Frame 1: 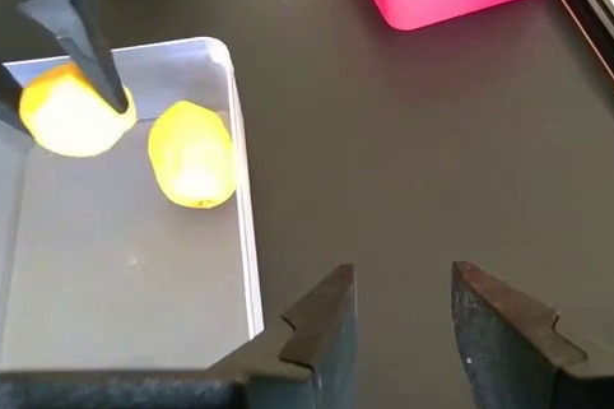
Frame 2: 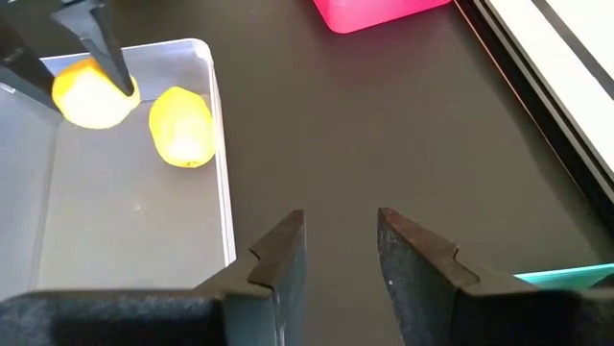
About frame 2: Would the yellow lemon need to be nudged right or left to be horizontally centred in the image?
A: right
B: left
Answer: A: right
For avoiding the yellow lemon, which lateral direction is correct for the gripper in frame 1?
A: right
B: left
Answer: A: right
